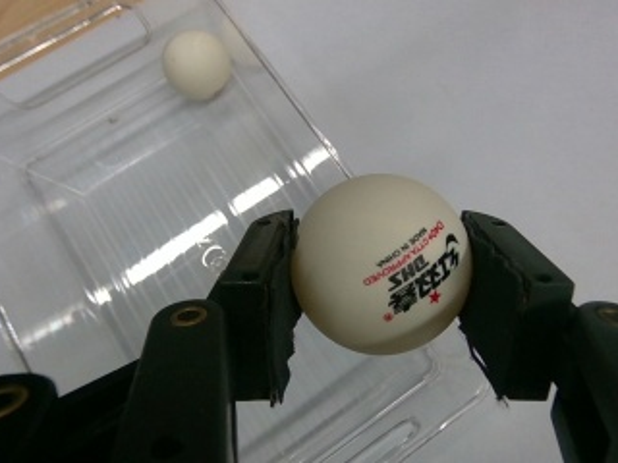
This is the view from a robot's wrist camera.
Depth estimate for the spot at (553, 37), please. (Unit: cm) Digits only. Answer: 27.5
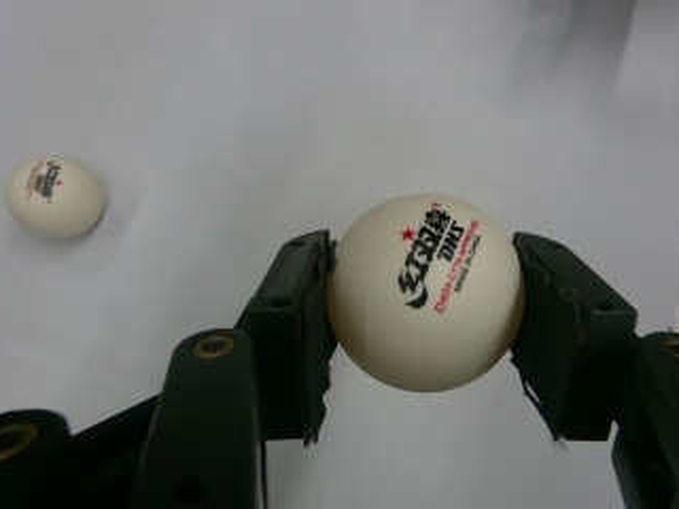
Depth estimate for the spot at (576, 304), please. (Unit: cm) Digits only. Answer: 6.9
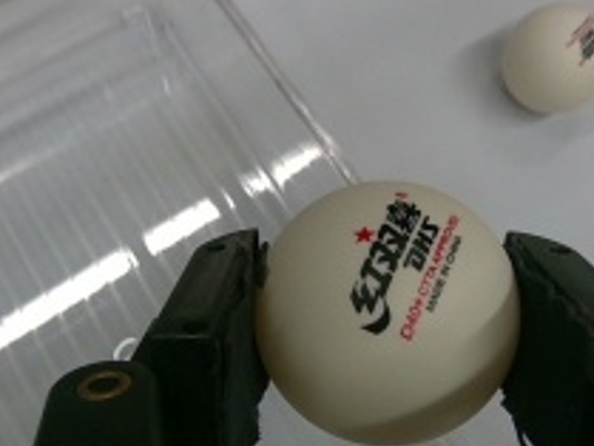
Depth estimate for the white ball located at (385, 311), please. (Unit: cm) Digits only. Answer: 7.4
